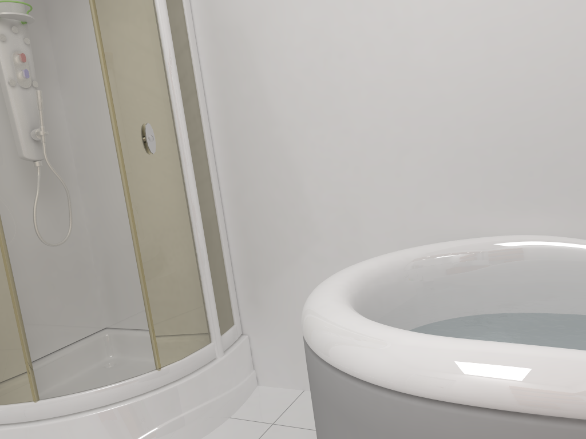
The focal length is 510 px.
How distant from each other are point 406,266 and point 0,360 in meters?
1.35

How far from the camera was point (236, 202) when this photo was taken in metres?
2.15

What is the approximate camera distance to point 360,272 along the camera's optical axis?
1411 mm

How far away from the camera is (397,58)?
174 cm

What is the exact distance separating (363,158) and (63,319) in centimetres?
163

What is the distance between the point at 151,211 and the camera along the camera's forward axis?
1798mm

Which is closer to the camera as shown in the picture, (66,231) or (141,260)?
(141,260)

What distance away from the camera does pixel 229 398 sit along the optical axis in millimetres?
2028

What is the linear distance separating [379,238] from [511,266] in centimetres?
49

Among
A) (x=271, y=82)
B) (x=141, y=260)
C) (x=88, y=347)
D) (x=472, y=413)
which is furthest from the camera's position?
(x=88, y=347)

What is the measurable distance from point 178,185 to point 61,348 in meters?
1.15

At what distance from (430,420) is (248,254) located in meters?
1.44

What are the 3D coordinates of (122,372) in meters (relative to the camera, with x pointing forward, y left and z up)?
(2.36, 0.79, -0.71)

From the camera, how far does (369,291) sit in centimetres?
139

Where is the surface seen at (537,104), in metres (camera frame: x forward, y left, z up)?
(1.57, -0.76, 0.36)

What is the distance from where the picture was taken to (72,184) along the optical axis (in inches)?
99.5

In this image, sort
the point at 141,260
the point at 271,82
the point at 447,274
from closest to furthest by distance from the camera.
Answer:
the point at 447,274
the point at 141,260
the point at 271,82

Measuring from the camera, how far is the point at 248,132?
207cm

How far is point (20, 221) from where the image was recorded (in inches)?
89.7

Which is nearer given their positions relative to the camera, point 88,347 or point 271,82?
point 271,82

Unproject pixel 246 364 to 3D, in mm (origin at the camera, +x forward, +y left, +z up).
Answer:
(2202, 200, -629)

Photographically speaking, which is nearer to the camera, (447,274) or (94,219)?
(447,274)

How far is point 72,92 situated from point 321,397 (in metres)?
2.06
